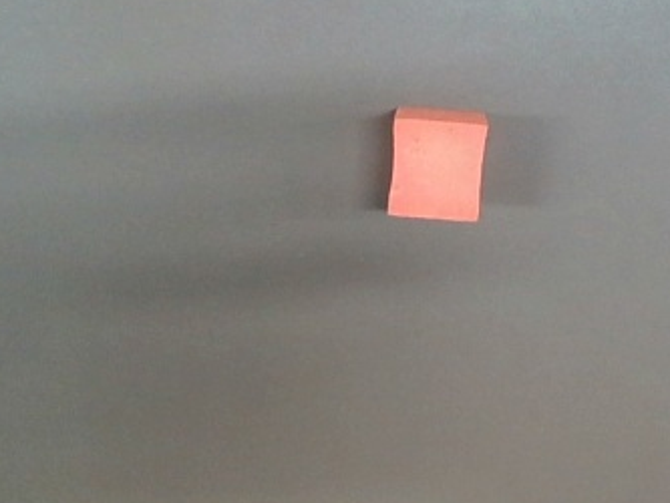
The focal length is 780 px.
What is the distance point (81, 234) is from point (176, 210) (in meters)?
0.074

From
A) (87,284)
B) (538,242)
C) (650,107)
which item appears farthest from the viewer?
(87,284)

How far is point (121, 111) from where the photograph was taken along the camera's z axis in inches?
22.50

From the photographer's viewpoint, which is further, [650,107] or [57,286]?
[57,286]

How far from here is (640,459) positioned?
0.595m

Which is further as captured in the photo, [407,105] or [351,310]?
[351,310]

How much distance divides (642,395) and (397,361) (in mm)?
194

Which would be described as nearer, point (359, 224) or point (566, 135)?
point (566, 135)

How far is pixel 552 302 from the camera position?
1.864ft

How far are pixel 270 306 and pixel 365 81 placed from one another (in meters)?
0.182

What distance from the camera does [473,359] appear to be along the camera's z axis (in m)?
0.590

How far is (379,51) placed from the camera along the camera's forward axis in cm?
53.4

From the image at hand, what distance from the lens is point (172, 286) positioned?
1.985ft

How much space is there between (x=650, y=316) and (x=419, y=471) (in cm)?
22.2

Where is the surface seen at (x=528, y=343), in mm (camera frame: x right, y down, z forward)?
(147, 70, 580)

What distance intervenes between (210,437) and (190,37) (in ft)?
1.008

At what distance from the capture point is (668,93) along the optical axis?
513mm

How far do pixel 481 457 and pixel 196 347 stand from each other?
24.1cm

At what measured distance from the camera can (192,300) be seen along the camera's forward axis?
606 millimetres

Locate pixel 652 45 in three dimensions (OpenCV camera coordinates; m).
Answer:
(0.215, -0.141, 0.506)

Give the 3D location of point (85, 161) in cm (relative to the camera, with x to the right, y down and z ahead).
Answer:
(-17.5, -6.3, 58.6)

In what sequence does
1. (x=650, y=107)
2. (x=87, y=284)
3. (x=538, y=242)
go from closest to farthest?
(x=650, y=107), (x=538, y=242), (x=87, y=284)

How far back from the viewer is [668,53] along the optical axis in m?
0.506
